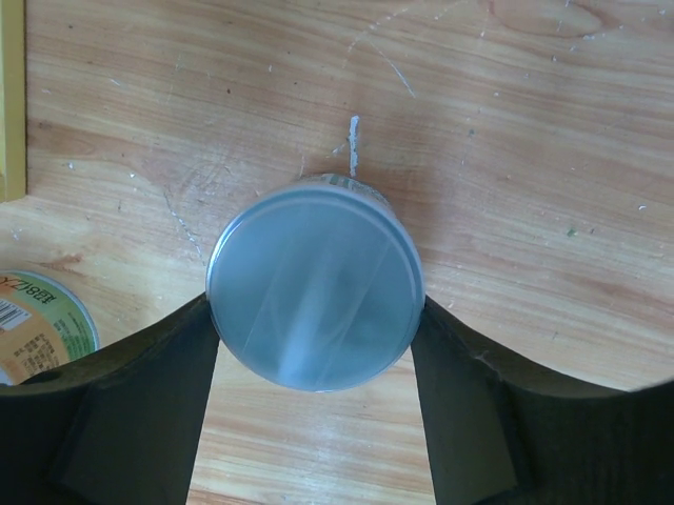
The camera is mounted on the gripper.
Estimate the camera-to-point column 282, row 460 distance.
approximately 9.6 inches
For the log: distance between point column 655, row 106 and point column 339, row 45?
approximately 5.3 inches
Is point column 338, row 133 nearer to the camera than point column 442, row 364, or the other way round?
point column 442, row 364
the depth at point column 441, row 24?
approximately 6.4 inches
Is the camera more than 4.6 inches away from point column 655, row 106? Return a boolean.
true
